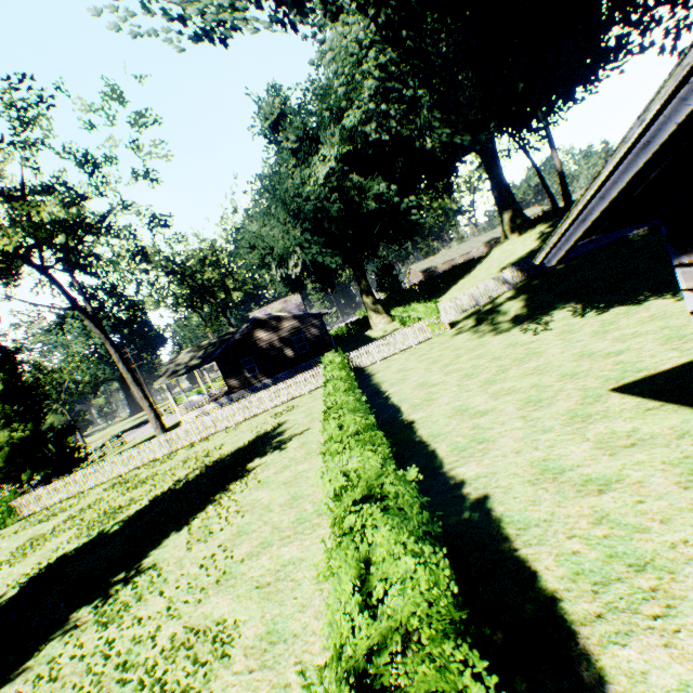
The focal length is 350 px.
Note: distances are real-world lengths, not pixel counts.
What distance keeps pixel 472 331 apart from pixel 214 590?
1695 centimetres

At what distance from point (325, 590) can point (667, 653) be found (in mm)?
4225

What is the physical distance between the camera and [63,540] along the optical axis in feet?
46.1

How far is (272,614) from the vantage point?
5.57m

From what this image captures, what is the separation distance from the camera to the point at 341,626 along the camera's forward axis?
2814 mm

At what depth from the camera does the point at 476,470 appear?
22.9 feet

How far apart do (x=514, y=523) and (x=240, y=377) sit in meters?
28.5

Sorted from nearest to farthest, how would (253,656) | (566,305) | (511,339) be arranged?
(253,656) < (511,339) < (566,305)

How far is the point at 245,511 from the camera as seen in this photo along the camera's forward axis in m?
9.60

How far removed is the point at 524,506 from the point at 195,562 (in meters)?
7.32

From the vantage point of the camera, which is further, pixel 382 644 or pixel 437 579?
pixel 437 579

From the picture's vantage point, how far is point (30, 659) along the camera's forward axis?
714 centimetres

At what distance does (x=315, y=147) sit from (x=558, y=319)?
24.5 metres

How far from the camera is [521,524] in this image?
5.21 m

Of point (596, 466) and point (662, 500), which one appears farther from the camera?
point (596, 466)

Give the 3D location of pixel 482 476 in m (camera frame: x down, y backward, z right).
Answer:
(2.52, -6.69, 2.62)

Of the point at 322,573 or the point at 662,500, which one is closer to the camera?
the point at 322,573

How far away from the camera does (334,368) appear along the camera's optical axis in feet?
50.4

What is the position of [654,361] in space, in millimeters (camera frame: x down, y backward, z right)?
(344, -8148, 7244)

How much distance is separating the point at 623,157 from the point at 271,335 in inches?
1172

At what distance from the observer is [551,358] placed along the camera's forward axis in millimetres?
10898

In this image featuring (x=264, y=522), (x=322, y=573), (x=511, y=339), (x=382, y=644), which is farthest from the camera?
(x=511, y=339)

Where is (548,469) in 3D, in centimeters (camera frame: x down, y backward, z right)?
(217, -612, 357)
